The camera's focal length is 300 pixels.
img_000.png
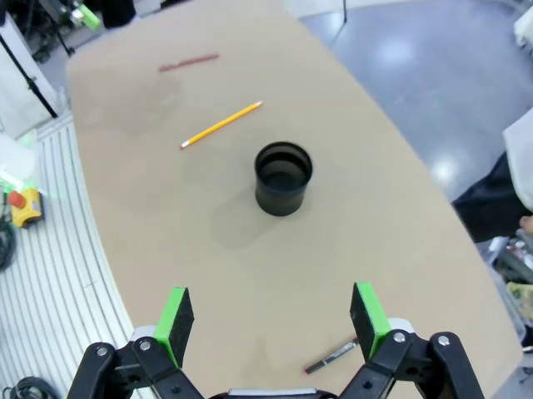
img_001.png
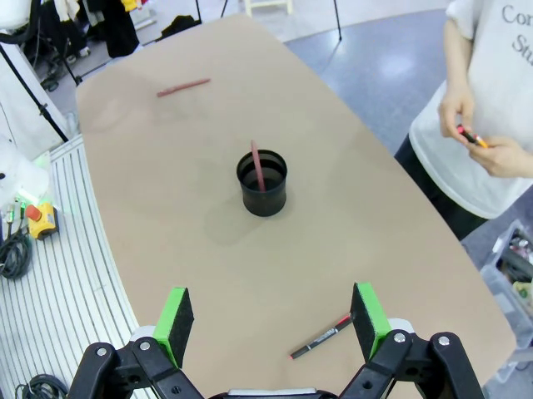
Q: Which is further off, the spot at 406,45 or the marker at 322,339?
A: the spot at 406,45
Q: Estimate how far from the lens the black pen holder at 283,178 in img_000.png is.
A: 50.6 cm
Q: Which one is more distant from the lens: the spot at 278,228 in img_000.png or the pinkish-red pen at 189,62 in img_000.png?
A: the pinkish-red pen at 189,62 in img_000.png
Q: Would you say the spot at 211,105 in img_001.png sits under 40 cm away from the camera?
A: no
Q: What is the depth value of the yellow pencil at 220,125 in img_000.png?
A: 55.8 cm
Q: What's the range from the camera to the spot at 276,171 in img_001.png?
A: 53.7 cm
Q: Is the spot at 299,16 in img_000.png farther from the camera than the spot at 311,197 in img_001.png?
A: yes
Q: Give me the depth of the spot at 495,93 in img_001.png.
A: 43.5 cm
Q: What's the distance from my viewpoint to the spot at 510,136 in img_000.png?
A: 69.5 cm
